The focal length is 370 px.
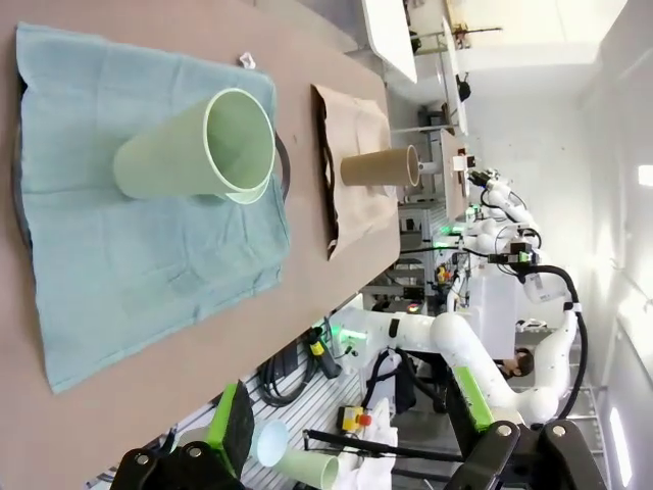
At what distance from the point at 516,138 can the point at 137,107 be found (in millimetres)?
4343

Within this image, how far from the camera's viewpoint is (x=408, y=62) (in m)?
1.45

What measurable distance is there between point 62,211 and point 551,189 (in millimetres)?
4543

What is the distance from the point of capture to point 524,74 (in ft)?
11.40

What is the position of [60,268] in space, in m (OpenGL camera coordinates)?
(-0.252, -0.017, -0.288)

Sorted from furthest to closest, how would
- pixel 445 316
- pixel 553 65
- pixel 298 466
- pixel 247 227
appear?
pixel 553 65 → pixel 445 316 → pixel 298 466 → pixel 247 227

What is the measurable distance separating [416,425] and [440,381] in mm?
1421

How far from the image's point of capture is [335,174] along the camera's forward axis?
0.77m

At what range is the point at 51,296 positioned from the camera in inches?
10.81

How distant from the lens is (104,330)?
33.0cm

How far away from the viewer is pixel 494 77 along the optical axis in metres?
3.66

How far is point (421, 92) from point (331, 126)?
3.75 metres

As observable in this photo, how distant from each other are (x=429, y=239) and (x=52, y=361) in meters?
2.33

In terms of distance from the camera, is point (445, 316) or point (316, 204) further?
point (445, 316)

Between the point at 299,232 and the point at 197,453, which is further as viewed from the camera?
the point at 299,232

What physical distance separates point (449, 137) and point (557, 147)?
226.7cm

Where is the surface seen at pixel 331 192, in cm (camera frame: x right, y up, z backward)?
(0.9, 11.6, -73.1)

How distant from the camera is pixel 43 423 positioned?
0.835 feet

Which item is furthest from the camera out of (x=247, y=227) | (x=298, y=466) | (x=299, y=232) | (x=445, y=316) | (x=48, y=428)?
(x=445, y=316)

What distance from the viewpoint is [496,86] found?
369.3 cm

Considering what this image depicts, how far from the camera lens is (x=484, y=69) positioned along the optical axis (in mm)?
3669

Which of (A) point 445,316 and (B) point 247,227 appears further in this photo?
(A) point 445,316

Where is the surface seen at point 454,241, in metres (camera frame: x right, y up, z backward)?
(0.935, 0.070, -2.600)
